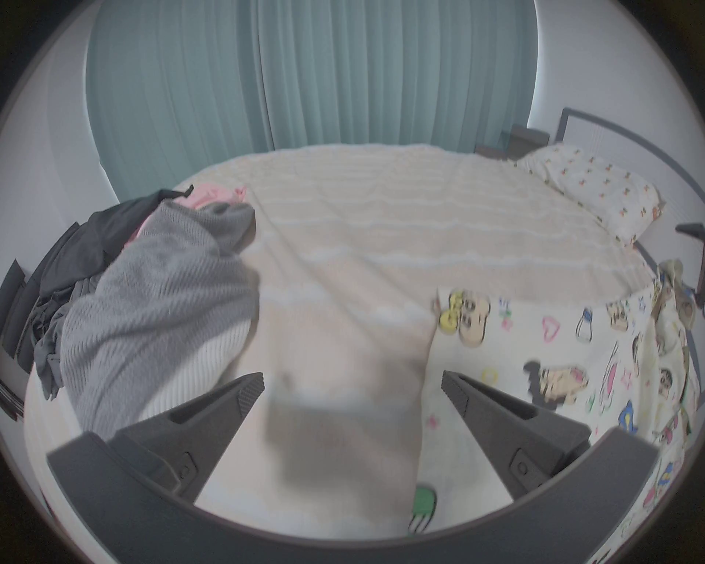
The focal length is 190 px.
(1) quick check: the spot at (451,242) or the spot at (347,430) closer to cam?
Solution: spot at (347,430)
(2) How much distance separates the camera from the spot at (191,378), in cm? Just the number.
Solution: 8.2
(3) Using depth, how far is the spot at (451,242) from the spot at (191,378), in cm? Just the number.
Solution: 27.0
(4) What's the length of the vector from the spot at (434,306) to the spot at (347,430), in cm? Just the number.
Solution: 11.2
(5) Guess how far the spot at (434,306) is from the lens. Answer in cm. Just the number.
Solution: 15.0
